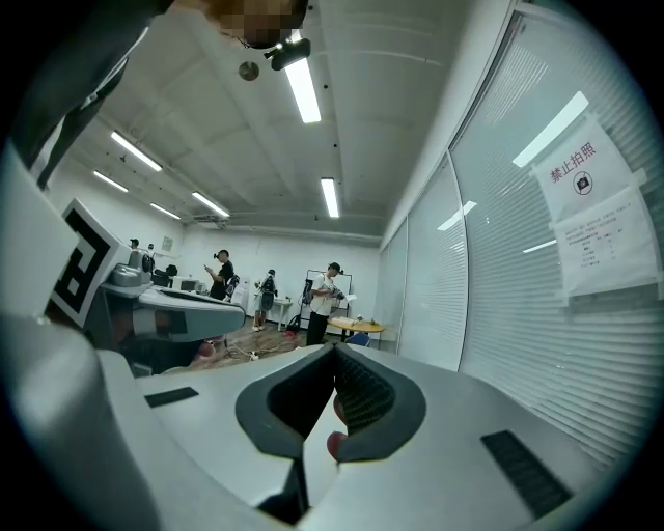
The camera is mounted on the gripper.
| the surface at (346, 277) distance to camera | 4.1 m |
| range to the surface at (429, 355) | 1.0 m |
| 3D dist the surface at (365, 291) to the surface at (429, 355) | 3.1 m |
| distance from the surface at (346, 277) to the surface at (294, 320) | 1.8 m |
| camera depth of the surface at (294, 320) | 4.0 m |
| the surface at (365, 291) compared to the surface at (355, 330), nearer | The surface at (355, 330) |
